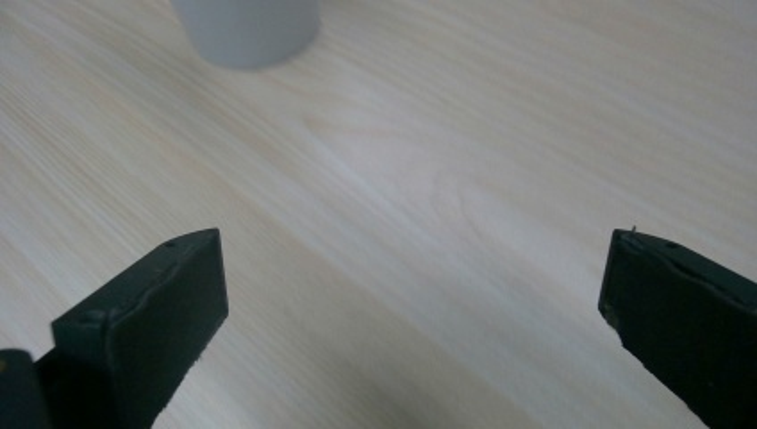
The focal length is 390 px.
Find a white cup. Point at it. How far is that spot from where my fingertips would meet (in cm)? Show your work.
Where the fingertips would meet: pixel (408, 236), depth ≈ 11.2 cm
White cup: pixel (249, 33), depth ≈ 20.6 cm
Ahead = object depth − fingertip depth = 20.6 − 11.2 = 9.4 cm
Right of the fingertips ≈ -7.8 cm
Down from the fingertips ≈ -10.3 cm
Distance = √(ahead² + right² + down²) = √(9.4² + (-7.8)² + (-10.3)²) = 16.0 cm
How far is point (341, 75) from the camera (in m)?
0.224
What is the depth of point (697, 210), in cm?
18.7
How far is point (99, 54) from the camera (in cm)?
22.9
